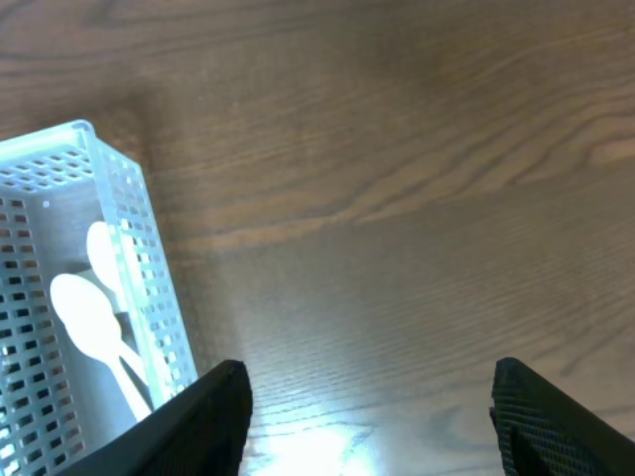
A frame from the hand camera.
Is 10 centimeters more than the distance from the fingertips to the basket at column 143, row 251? No
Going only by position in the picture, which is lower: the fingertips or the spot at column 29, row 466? The spot at column 29, row 466
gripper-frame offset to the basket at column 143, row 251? 17.8 centimeters to the left, 8.3 centimeters down, 23.3 centimeters forward
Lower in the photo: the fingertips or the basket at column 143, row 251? The fingertips
